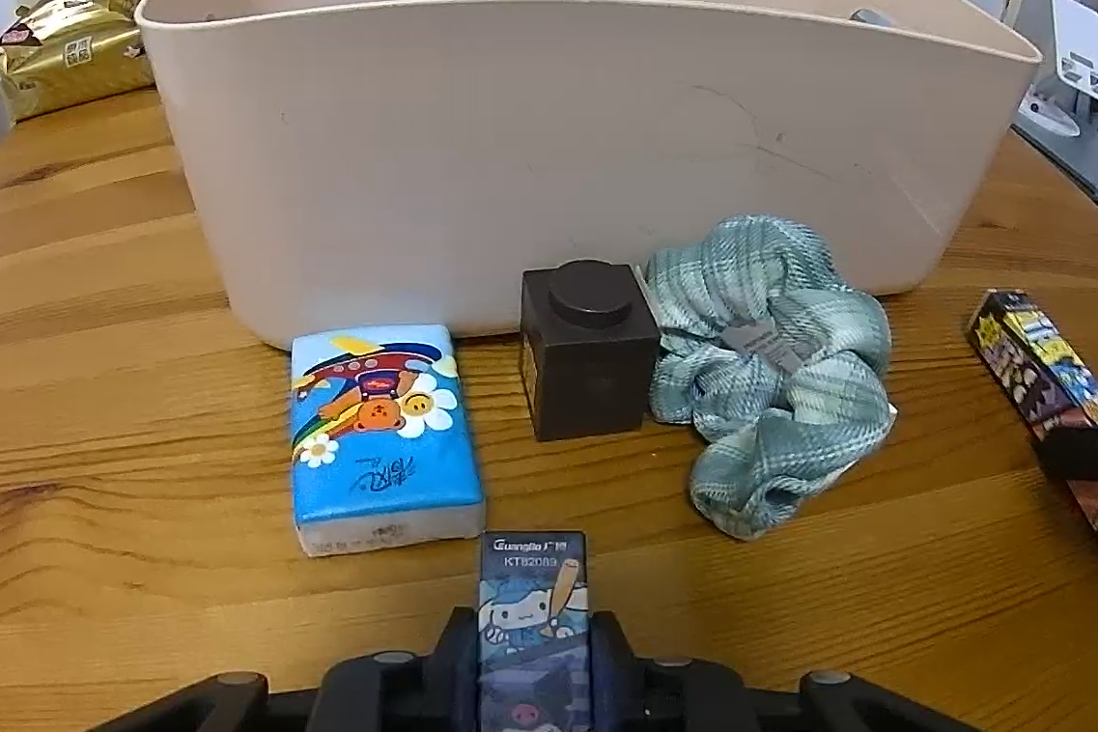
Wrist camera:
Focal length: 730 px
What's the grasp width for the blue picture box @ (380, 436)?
4.6 cm
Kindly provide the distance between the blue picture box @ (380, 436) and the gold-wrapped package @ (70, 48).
39.9 cm
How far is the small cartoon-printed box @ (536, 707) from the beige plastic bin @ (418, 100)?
13.1 cm
